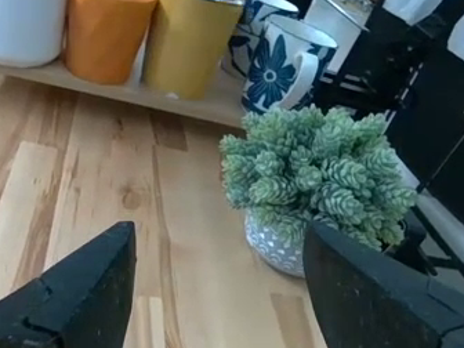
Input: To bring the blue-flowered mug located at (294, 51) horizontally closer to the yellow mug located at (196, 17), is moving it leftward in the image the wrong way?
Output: No.
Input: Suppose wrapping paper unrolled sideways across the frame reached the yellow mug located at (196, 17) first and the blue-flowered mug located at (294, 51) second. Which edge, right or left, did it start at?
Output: Left.
